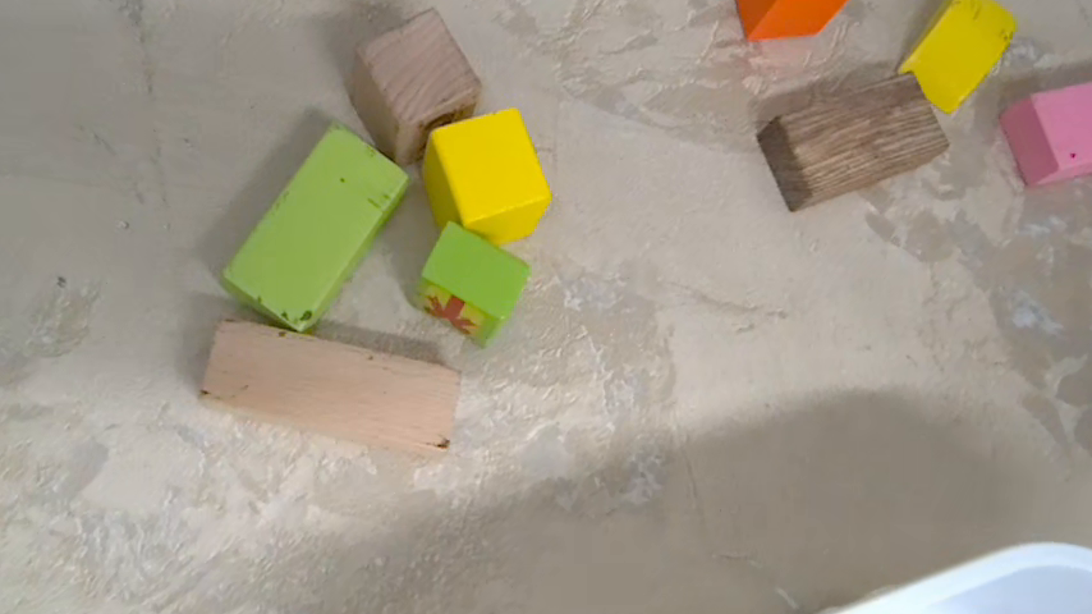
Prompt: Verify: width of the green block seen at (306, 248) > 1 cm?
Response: Yes

